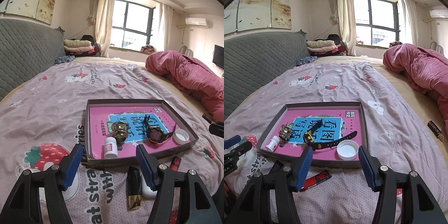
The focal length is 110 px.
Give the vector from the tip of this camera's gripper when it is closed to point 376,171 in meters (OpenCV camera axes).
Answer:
(0.031, 0.000, -0.056)

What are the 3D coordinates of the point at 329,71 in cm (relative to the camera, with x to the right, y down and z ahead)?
(-5.1, -31.6, 77.4)

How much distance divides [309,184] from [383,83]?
591 mm

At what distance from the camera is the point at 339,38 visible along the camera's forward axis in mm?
2260

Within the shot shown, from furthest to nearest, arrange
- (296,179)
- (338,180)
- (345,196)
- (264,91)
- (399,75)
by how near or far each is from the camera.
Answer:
(399,75), (264,91), (338,180), (345,196), (296,179)

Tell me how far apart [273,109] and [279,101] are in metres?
0.07

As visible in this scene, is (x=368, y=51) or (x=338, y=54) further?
(x=368, y=51)

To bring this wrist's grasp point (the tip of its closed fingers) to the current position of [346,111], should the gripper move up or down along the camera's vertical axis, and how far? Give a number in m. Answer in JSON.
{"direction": "up", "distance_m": 0.047}

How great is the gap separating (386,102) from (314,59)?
141.1cm

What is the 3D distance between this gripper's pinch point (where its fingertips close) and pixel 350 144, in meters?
0.13

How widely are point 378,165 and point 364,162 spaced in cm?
1.7

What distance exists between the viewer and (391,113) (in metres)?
0.35

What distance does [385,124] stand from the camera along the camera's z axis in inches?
12.14

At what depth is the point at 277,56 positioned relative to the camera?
3.046ft

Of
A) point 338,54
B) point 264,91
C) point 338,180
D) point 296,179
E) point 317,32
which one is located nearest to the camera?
point 296,179

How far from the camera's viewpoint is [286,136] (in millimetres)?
266

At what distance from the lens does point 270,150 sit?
0.759 ft

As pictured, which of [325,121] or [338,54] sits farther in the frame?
[338,54]

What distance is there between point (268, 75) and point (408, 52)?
3.985ft

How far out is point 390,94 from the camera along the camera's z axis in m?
0.44

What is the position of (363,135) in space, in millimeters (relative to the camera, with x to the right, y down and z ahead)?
(74, 61, 270)

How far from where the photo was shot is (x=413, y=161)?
7.49 inches

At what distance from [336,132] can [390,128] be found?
0.558ft

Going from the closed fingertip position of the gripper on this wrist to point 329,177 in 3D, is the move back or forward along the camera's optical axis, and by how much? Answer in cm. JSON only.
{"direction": "forward", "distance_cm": 7.0}

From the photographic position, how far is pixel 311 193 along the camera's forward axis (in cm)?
16.6

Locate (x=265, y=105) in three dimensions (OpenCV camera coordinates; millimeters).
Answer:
(-363, -43, 462)

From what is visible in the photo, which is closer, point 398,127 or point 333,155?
point 333,155
